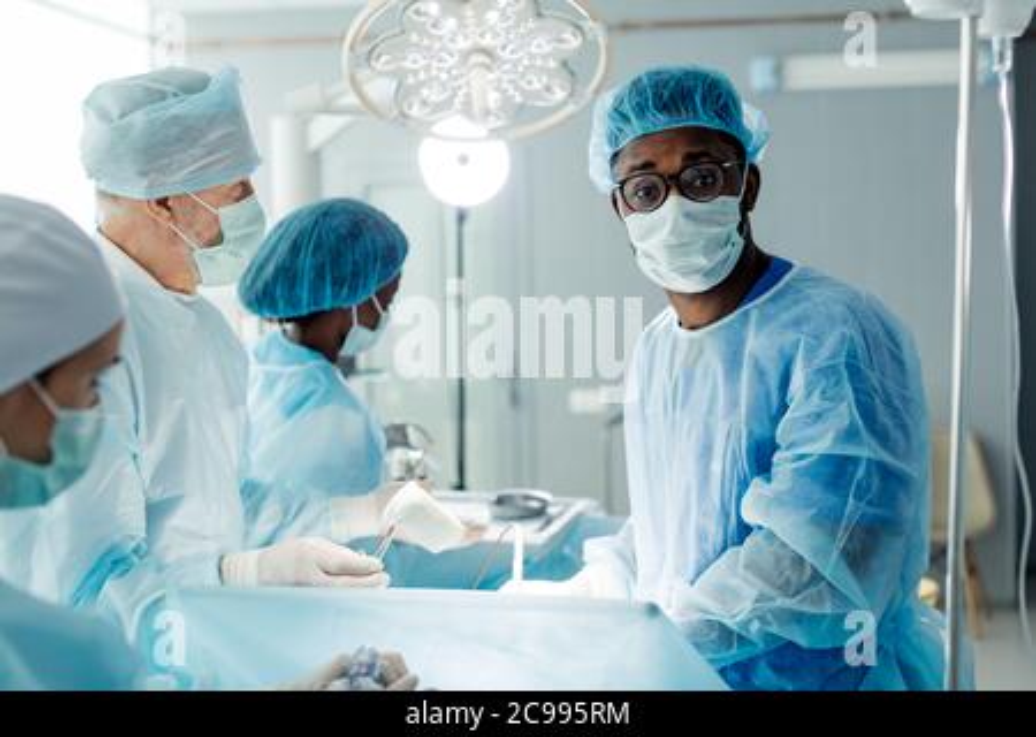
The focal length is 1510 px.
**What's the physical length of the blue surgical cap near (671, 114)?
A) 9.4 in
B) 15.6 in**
A)

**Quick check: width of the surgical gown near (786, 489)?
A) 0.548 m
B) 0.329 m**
A)

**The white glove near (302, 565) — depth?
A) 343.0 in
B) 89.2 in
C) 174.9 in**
B)

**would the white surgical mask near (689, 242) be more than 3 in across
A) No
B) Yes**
B)

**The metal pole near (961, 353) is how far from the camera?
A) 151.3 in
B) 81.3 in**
B)

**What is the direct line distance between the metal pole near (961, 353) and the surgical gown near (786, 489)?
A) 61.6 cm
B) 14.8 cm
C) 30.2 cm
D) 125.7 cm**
C)

